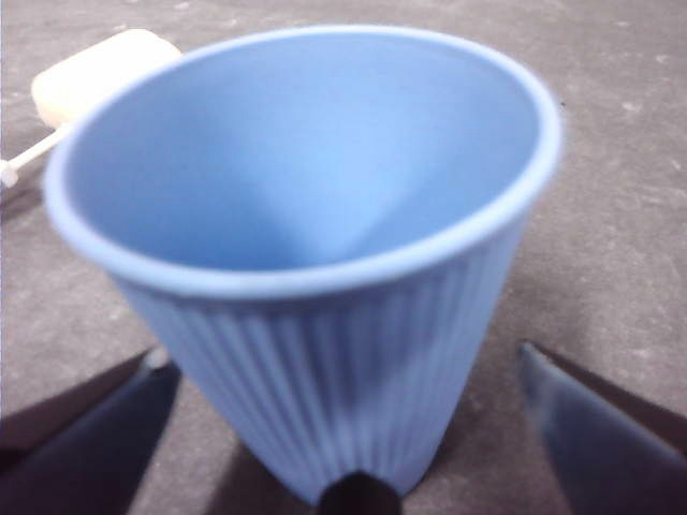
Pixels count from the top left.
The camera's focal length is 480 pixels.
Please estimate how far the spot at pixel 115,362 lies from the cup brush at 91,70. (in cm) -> 17.2 cm
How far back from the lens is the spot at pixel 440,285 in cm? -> 6.2 cm
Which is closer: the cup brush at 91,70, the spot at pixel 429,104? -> The spot at pixel 429,104
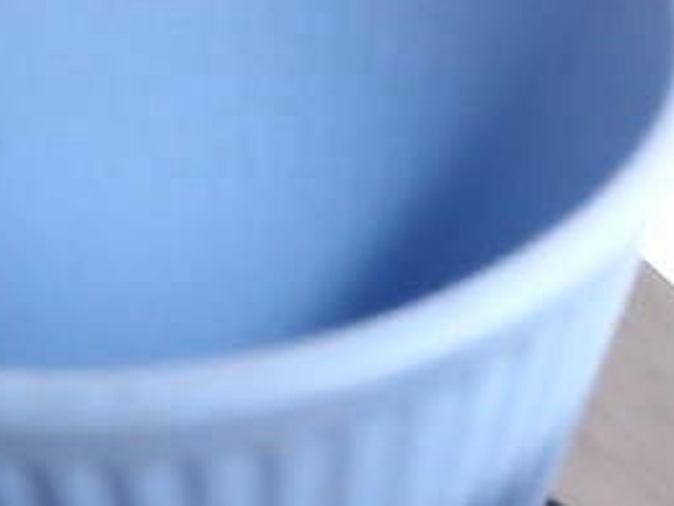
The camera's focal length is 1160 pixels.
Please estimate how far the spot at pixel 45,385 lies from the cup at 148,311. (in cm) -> 8.3 cm
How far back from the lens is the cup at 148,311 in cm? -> 14.1 cm
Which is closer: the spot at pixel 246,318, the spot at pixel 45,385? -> The spot at pixel 45,385
